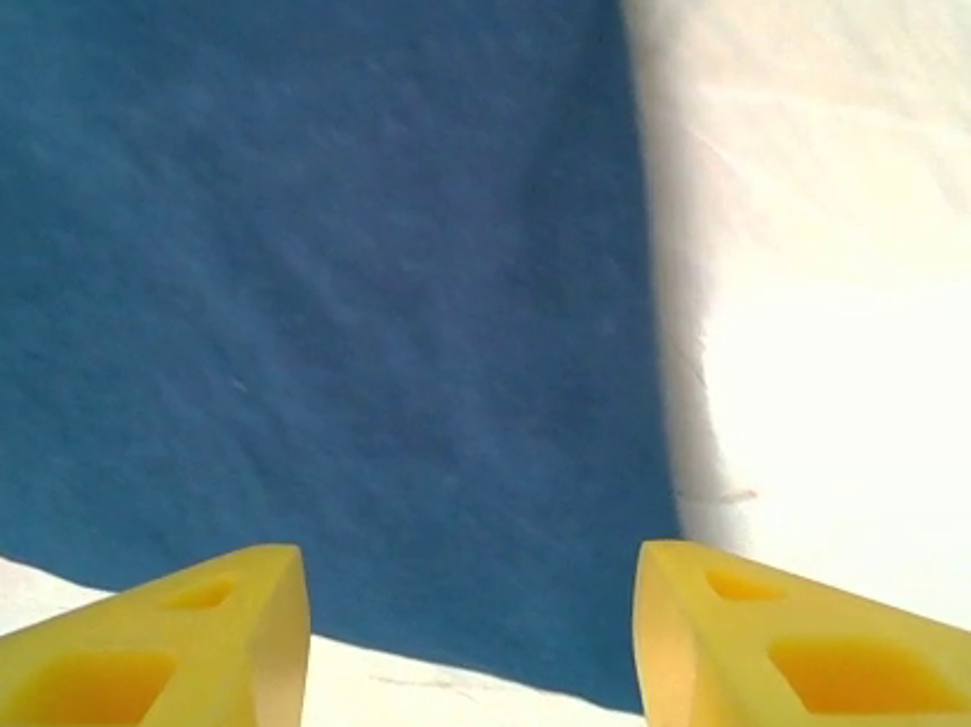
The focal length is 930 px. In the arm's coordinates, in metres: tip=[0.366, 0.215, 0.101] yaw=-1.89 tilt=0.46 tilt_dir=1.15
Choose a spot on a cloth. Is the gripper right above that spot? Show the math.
Cloth: pixel (231, 116)
Spot straight below the gripper: (681, 259)
Gap right in the image ≈ -0.088 m
Gap up in the image ≈ 0.019 m
Image right, in the arm's axes = (cos(yaw), sin(yaw)) = (cos(-1.89), sin(-1.89)) = (-0.314, -0.949)
Image up, in the arm's axes = (-sin(yaw), cos(yaw)) = (0.949, -0.314)
Move = gap right · image right + gap up · image up = -0.088 · (-0.314, -0.949) + 0.019 · (0.949, -0.314) = (0.046, 0.078) m
New position = tip + move = (0.366, 0.215) + (0.046, 0.078) = (0.412, 0.293) m
Distance to move = √(0.046² + 0.078²) = 0.091 m
Lined up (within 0.02 m)? 0.091 ≥ 0.02, so no
